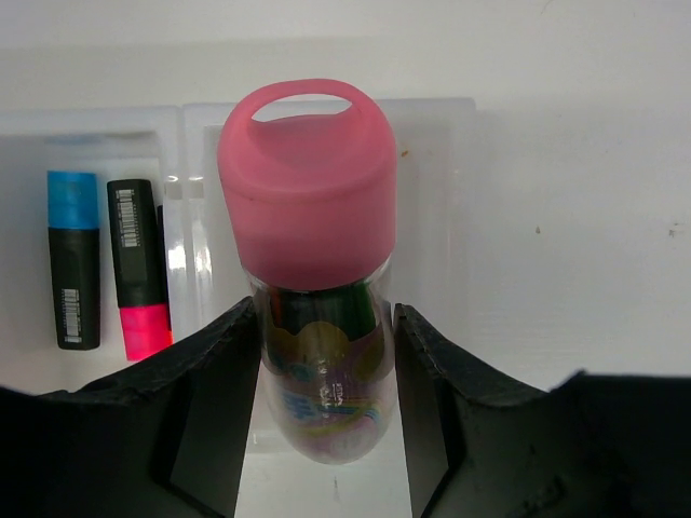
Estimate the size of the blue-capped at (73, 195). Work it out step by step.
Actual span ~ 3.2 cm
Edges: (73, 172), (73, 229)
Span in the image = 229 - 172 = 57 px
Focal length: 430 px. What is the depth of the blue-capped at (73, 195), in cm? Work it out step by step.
Distance from the camera = focal length * actual span / span in the image = 430 * 3.2 / 57 = 24.1 cm
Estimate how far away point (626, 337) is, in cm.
26.2
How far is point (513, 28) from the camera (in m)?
0.241
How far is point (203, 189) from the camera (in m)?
0.177
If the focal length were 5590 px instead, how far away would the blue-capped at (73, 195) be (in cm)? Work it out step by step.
Distance from the camera = focal length * actual span / span in the image = 5590 * 3.2 / 57 = 313.8 cm
